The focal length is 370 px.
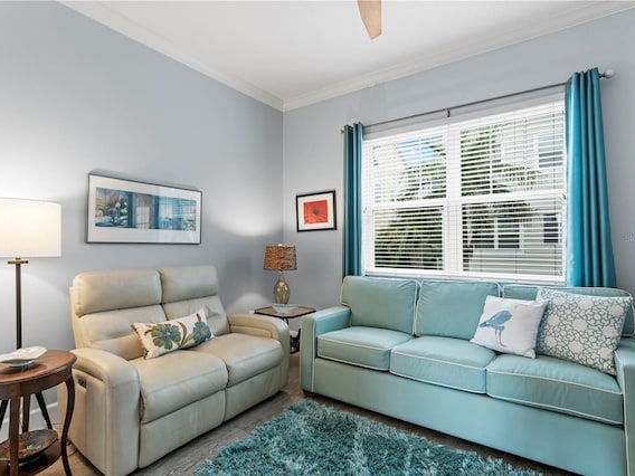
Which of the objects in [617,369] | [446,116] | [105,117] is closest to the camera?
[617,369]

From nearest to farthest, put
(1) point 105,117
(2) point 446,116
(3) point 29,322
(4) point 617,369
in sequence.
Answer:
(4) point 617,369, (3) point 29,322, (1) point 105,117, (2) point 446,116

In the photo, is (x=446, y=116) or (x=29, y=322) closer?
(x=29, y=322)

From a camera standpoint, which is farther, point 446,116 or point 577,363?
point 446,116

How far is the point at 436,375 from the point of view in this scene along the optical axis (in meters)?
2.24

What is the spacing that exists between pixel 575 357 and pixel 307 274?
2.52 m

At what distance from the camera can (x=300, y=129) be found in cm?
420

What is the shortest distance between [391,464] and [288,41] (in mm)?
3098

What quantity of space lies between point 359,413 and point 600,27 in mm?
3230

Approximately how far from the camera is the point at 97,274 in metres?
2.35

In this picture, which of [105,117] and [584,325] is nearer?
[584,325]

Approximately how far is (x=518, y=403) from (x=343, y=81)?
3.17m

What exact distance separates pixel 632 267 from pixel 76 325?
3.67 meters

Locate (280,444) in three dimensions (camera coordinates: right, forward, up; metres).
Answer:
(-0.22, 2.12, -1.20)

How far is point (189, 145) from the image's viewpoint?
10.7 feet

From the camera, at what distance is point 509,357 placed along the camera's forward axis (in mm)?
2211

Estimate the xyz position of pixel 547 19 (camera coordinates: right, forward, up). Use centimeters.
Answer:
(172, 278, 163)

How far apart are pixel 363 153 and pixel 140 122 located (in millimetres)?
2092

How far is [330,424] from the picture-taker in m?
2.35

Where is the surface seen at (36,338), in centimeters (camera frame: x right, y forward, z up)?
(-178, 226, -63)

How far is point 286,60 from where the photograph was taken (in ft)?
11.0

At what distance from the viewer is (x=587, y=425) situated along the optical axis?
1.83m

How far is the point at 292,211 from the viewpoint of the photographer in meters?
4.22
